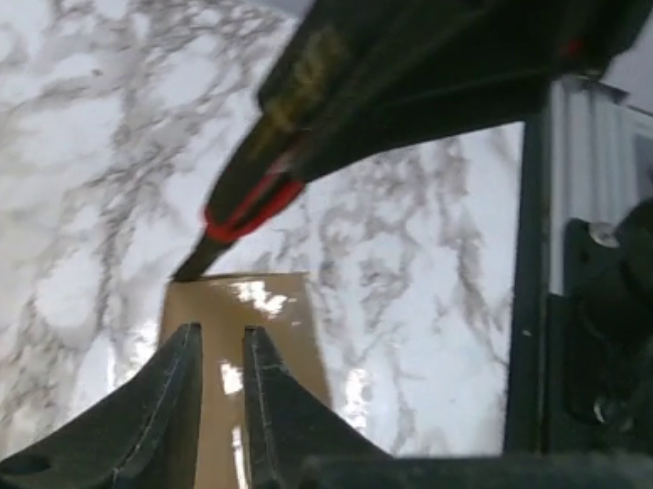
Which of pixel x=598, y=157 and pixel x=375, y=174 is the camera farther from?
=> pixel x=598, y=157
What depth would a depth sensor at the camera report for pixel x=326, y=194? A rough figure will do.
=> about 578 millimeters
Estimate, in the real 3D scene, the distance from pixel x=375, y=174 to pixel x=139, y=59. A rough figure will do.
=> about 243 millimeters
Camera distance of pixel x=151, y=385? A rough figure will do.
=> about 103 millimeters
